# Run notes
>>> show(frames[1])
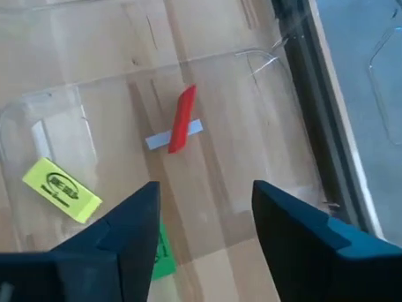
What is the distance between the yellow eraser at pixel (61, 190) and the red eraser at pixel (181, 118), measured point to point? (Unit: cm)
10.0
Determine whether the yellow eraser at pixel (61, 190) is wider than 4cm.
nope
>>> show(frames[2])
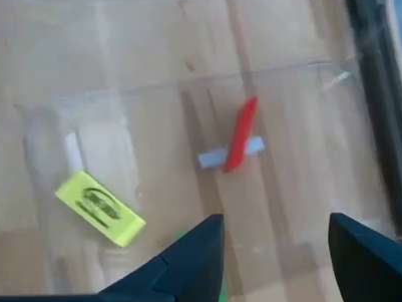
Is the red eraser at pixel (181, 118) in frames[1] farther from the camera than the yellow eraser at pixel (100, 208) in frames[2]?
yep
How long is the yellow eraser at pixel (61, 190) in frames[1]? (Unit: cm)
5.1
